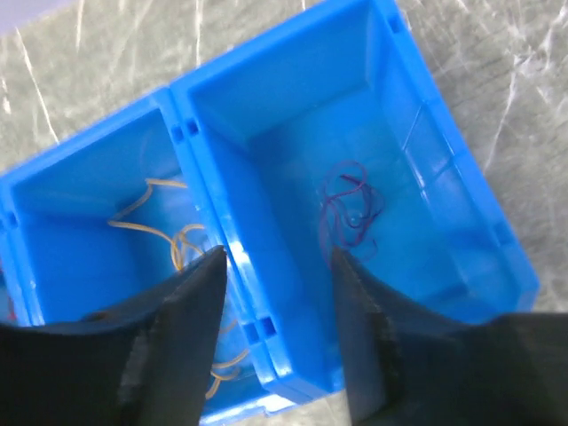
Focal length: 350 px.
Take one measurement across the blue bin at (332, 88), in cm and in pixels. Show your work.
Actual size: about 23.3 cm
Opposite edges: (167, 87), (326, 393)
Apparent size = sqrt((326 - 167)^2 + (393 - 87)^2) = 345 px
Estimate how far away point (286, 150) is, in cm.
32.5
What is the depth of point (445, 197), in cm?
23.7
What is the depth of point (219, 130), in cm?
26.3
